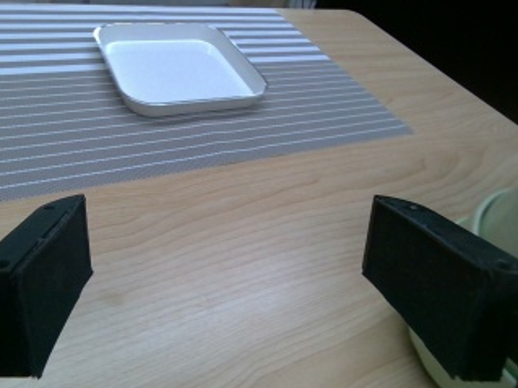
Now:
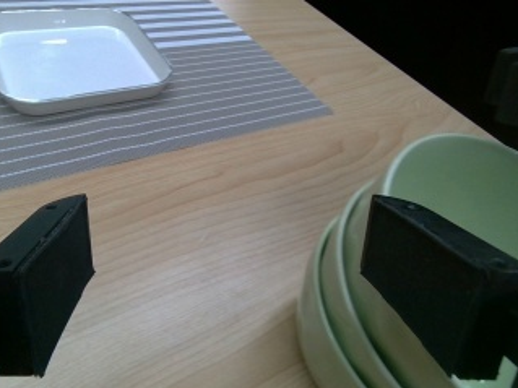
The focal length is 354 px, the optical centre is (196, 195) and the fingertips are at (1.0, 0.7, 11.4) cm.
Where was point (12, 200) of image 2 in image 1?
[139, 189]
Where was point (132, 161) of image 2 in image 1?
[237, 163]
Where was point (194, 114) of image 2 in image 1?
[286, 125]
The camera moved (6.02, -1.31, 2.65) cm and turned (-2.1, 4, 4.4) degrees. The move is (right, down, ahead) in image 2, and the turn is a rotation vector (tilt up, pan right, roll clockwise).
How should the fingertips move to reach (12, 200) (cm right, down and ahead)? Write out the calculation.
In image 1: (139, 189)
Lens distortion: small
Without the rotation = (139, 189) rotated by (2.1, -4, -4.4) degrees = (112, 181)
Disparity in x = 112 − 12 = 100 px
Pixels from centre = 112 − 196 = -84 px
Depth = (focal length × move right − pixels from centre × move ahead) / disparity = (354 × 6.02 − (-84) × 2.65) / 100 = (2131.08 − (-222.6)) / 100 = 2353.68 / 100 = 23.5 cm
Right of the camera ≈ -12.4 cm
Down from the camera ≈ 0.4 cm
Offset = (right, down, depth) − fingertips = (-12.4, 0.4, 23.5) − (1.0, 0.7, 11.4) = (-13.4, -0.3, 12.1) cm
Between the fingers? no
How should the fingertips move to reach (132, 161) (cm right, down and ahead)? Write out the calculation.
In image 1: (237, 163)
Lens distortion: small
Without the rotation = (237, 163) rotated by (2.1, -4, -4.4) degrees = (209, 148)
Disparity in x = 209 − 132 = 77 px
Pixels from centre = 209 − 196 = 13 px
Depth = (focal length × move right − pixels from centre × move ahead) / disparity = (354 × 6.02 − 13 × 2.65) / 77 = (2131.08 − 34.45) / 77 = 2096.63 / 77 = 27.2 cm
Right of the camera = (x − centre x) × depth / focal length = (132 − 196) × 27.2 / 354 = -4.9 cm
Down from the camera = (y − centre y) × depth / focal length = (161 − 195) × 27.2 / 354 = -2.6 cm
Offset = (right, down, depth) − fingertips = (-4.9, -2.6, 27.2) − (1.0, 0.7, 11.4) = (-5.9, -3.3, 15.8) cm
Between the fingers? no
